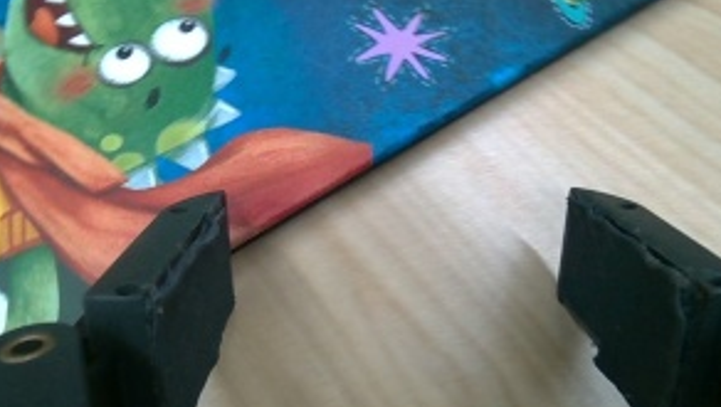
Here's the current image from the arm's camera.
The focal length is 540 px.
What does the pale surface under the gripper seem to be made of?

It seems to be made of light-coloured wood or a wood-look laminate.

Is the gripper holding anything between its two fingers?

No, nothing is between them.

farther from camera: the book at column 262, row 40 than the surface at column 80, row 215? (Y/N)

Y

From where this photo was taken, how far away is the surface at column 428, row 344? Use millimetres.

roughly 103 mm

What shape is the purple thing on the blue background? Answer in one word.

Star

